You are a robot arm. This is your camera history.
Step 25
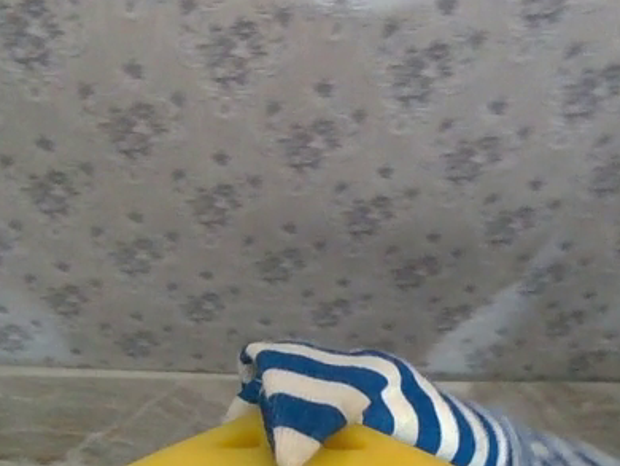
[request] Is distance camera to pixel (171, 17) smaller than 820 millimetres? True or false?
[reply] True.
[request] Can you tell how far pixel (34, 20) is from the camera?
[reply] 335 millimetres.
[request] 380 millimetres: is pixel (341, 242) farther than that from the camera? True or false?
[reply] True.
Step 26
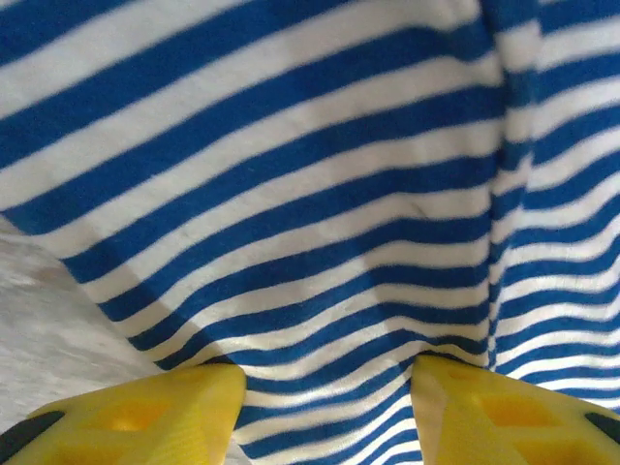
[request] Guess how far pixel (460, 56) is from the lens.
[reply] 53 millimetres.
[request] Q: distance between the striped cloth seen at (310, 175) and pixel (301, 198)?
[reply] 4 millimetres.
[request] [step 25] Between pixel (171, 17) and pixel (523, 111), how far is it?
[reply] 235 millimetres.
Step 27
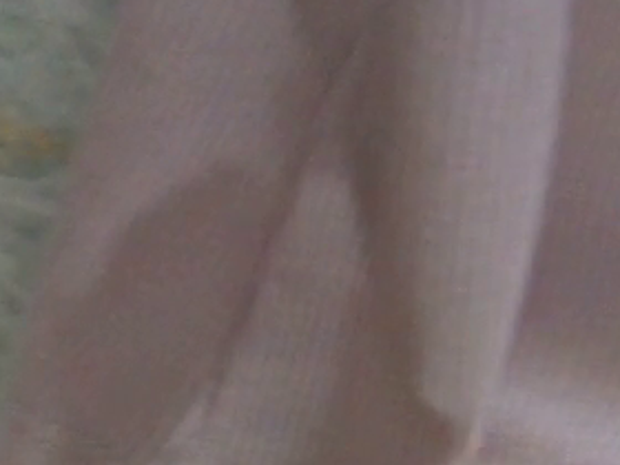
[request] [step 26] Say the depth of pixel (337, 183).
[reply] 64 millimetres.
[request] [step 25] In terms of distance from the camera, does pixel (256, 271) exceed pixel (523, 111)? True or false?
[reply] True.
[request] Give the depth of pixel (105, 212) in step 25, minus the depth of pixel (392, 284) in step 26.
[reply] 375 millimetres.
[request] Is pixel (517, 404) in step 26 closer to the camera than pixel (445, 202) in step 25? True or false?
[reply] True.
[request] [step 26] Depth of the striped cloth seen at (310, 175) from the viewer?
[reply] 62 millimetres.
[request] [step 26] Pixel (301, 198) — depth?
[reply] 64 millimetres.
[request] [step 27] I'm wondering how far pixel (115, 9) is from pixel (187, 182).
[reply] 22 millimetres.
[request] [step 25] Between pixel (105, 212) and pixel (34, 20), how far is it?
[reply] 156 millimetres.
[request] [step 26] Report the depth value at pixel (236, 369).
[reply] 81 millimetres.
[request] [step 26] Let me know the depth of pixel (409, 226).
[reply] 68 millimetres.
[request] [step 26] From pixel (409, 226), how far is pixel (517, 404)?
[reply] 39 millimetres.
